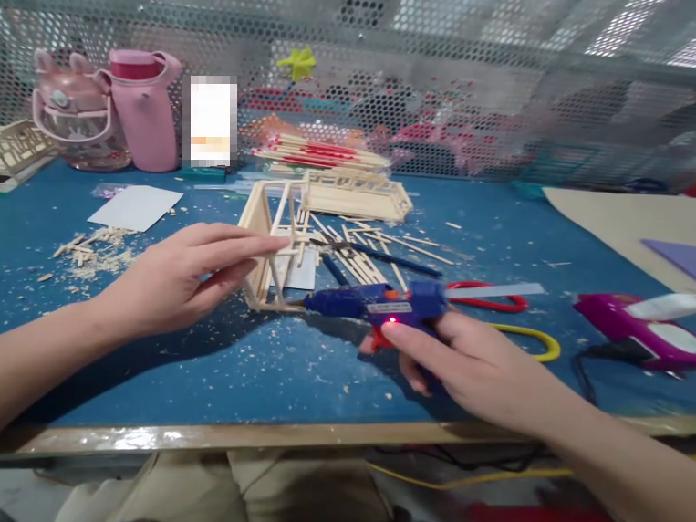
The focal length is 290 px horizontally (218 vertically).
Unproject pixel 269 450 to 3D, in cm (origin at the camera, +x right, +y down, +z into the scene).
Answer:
(-8.2, 26.9, 28.9)

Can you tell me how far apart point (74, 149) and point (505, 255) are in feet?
2.261

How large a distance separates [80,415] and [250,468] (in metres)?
0.218

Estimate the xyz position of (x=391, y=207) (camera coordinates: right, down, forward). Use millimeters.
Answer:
(60, -109, 499)

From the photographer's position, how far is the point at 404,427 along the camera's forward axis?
0.227 m

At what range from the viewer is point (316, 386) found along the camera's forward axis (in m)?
0.225

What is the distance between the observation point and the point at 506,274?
1.475 ft

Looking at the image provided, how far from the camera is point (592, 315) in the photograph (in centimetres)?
39.5

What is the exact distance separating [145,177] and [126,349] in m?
0.403

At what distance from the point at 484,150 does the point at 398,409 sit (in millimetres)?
697

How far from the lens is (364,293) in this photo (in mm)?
218

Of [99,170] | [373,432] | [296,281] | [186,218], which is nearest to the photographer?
[373,432]

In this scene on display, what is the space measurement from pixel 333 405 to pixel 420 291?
0.130 meters

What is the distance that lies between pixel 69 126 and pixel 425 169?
64.4cm

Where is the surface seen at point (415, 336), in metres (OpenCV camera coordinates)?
(0.039, 0.063, 0.202)

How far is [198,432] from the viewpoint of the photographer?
0.547 feet

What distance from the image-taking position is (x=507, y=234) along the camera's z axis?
0.552 m

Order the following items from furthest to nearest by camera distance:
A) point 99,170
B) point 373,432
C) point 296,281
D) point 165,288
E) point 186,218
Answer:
point 99,170 → point 186,218 → point 296,281 → point 373,432 → point 165,288

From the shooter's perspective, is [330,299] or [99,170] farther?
[99,170]

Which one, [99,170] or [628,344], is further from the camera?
[99,170]

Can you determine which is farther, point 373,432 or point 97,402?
point 373,432

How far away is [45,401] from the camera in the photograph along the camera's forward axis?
5.63 inches

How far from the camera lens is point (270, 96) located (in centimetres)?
58.6
